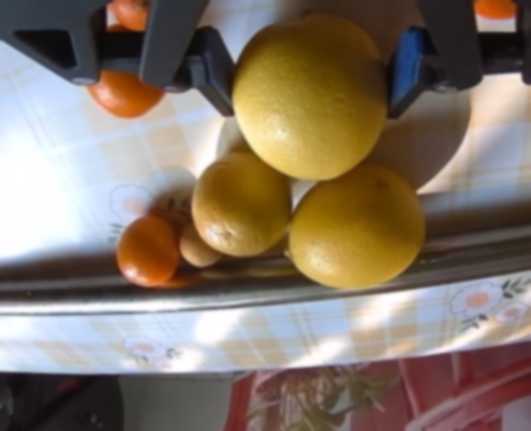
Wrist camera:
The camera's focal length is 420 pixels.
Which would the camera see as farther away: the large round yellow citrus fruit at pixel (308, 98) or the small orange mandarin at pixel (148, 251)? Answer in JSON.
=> {"estimate": "small orange mandarin"}
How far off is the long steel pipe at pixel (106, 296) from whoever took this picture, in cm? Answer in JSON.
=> {"estimate_cm": 24.7}
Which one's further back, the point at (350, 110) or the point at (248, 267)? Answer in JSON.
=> {"estimate": "point at (248, 267)"}
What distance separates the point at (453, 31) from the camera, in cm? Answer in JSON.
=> {"estimate_cm": 6.9}
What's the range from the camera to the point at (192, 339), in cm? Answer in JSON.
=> {"estimate_cm": 31.7}
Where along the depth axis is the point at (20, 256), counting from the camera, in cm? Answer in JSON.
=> {"estimate_cm": 27.0}
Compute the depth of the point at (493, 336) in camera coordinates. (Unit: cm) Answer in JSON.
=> {"estimate_cm": 28.7}
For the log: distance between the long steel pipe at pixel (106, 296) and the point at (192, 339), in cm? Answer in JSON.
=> {"estimate_cm": 9.3}
